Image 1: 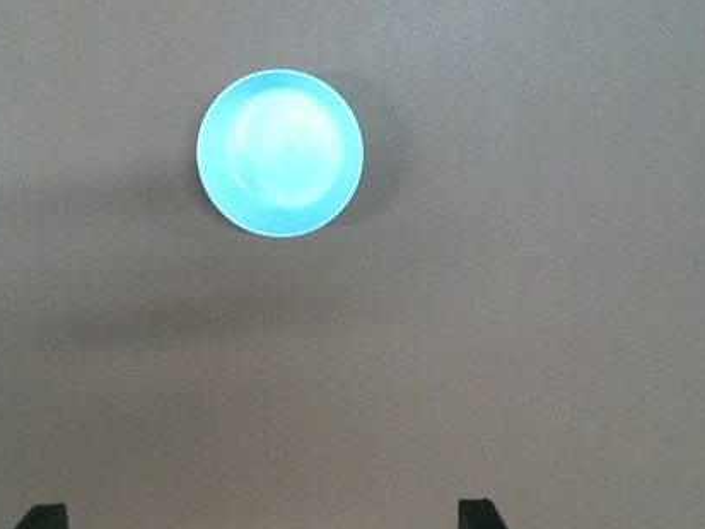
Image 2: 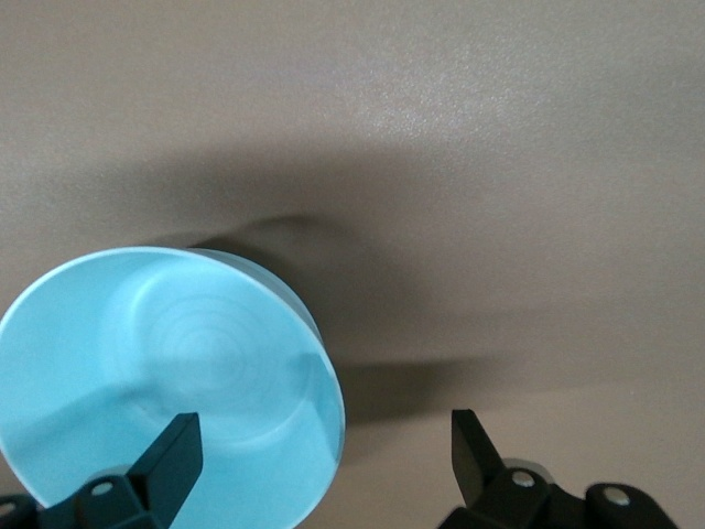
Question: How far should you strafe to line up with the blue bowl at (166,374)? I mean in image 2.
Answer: 0.072 m left to line up with the blue bowl at (166,374).

